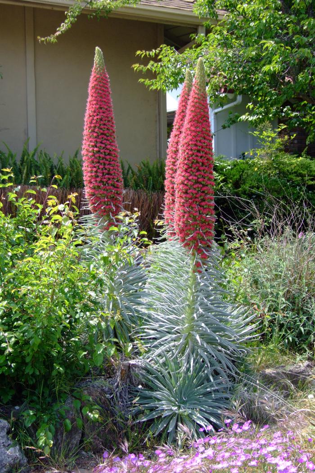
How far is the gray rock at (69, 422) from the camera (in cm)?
295.3
